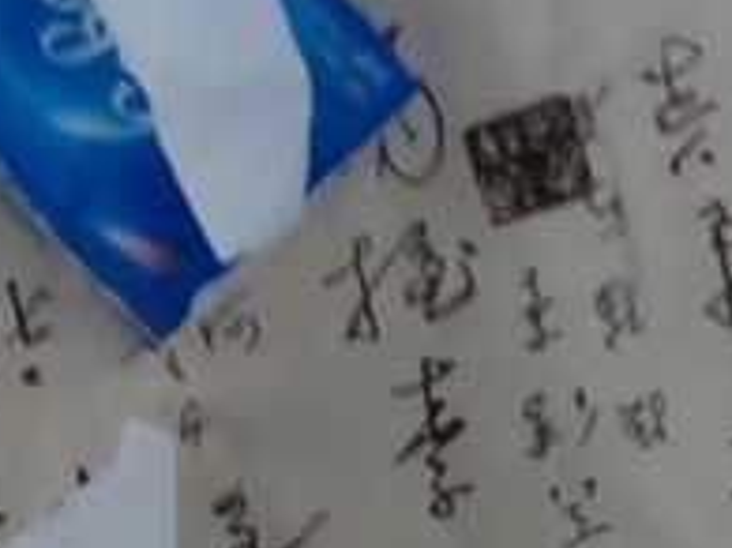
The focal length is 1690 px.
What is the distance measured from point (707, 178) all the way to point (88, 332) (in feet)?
0.577

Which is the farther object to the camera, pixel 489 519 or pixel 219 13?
pixel 489 519

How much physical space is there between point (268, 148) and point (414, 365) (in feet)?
0.289

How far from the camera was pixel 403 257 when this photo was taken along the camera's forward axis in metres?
0.467

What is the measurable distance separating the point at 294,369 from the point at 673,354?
10.4 cm

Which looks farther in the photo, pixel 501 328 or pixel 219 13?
pixel 501 328

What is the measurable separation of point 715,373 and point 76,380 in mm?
175

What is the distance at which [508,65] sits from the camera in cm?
48.0

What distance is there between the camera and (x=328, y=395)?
1.503ft

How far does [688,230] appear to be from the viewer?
1.577 ft

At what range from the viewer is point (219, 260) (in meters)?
0.411

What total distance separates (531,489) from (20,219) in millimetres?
156

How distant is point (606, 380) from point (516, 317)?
0.030 meters

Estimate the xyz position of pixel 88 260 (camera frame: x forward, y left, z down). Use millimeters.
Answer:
(423, 70, -4)

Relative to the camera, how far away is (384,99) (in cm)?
42.6

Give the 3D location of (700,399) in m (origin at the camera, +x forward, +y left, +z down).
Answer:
(0.475, -0.091, 0.035)

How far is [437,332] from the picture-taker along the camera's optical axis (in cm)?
46.5

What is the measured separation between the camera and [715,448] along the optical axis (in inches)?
18.65

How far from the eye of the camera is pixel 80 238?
417 mm

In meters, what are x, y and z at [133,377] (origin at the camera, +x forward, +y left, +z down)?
(0.450, 0.062, 0.027)
